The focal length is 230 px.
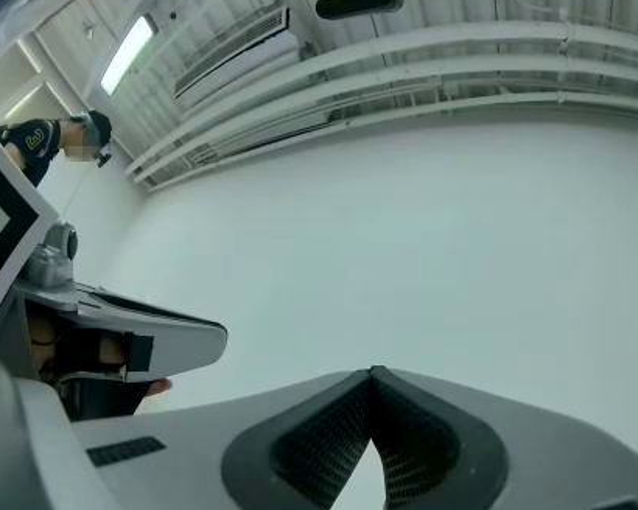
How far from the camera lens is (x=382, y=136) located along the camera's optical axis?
51.67 inches

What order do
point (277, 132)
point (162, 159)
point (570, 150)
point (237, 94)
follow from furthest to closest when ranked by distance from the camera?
point (162, 159), point (277, 132), point (237, 94), point (570, 150)

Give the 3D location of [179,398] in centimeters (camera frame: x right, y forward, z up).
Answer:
(-64.8, 92.6, -63.0)

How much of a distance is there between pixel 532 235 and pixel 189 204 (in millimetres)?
2446

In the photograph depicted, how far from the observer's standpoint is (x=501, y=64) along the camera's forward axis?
0.736m

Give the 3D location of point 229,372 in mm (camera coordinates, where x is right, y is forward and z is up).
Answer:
(-370, 887, -461)

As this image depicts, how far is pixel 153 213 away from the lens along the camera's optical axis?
2.533 m

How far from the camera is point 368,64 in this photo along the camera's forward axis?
4.253ft

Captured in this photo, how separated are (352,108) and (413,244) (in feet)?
4.001

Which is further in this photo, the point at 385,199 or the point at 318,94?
the point at 318,94

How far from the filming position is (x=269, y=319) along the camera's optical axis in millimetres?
935

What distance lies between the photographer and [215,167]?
2.269 m

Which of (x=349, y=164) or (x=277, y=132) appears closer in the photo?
(x=349, y=164)

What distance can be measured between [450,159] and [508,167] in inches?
10.80

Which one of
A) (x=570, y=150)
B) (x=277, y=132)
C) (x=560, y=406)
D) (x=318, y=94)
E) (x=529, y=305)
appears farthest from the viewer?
(x=277, y=132)

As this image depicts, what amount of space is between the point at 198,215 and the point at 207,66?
115.9 centimetres

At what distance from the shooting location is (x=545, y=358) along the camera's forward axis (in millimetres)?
415

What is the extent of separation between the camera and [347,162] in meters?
1.293

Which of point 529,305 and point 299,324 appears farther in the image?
point 299,324

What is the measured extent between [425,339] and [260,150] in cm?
180.8

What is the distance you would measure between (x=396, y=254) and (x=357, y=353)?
379 millimetres

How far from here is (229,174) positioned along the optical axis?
77.92 inches

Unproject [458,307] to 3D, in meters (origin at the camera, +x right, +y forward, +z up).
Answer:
(0.416, 0.620, -0.162)
